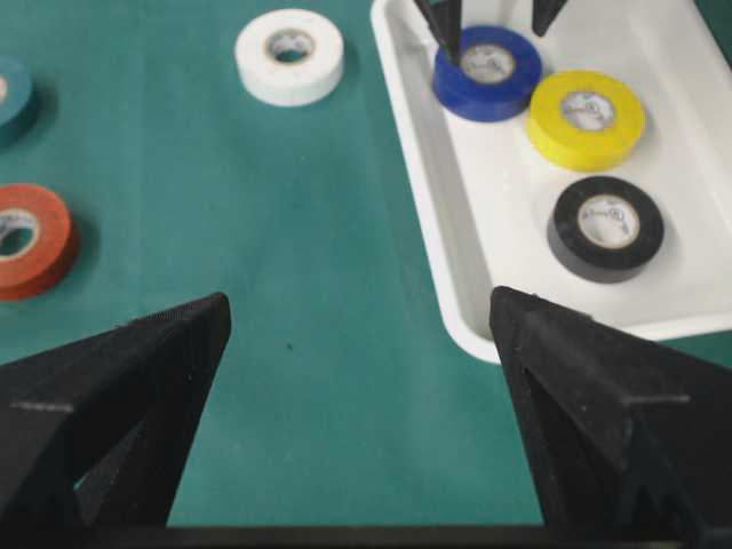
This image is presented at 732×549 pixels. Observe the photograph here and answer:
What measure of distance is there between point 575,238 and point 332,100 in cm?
19.5

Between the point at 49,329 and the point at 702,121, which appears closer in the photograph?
the point at 49,329

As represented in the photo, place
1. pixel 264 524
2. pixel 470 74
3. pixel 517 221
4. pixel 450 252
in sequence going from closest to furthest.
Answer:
pixel 264 524, pixel 450 252, pixel 517 221, pixel 470 74

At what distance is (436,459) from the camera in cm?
39.5

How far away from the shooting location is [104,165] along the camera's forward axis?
19.27 inches

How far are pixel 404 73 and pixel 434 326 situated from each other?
17.5cm

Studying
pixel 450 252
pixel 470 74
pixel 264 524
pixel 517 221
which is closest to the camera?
pixel 264 524

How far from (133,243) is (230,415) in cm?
13.1

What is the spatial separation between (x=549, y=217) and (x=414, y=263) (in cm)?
8.6

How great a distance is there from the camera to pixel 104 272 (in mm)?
451

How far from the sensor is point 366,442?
40.0cm

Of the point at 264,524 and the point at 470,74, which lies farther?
the point at 470,74

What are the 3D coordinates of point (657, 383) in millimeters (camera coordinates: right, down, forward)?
(35, 11, 88)

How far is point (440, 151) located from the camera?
48.9 centimetres

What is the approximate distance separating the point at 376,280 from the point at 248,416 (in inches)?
4.34

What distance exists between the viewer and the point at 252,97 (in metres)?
0.516

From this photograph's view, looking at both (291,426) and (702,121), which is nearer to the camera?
(291,426)

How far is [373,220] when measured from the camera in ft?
1.532

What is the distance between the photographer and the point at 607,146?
0.466 m

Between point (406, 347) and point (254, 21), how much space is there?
263 mm

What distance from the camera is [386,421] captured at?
405 mm

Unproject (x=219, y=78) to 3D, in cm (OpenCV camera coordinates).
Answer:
(-10.2, -14.8, 52.5)

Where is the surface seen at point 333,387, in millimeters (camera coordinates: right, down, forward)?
(-16, 56, 415)
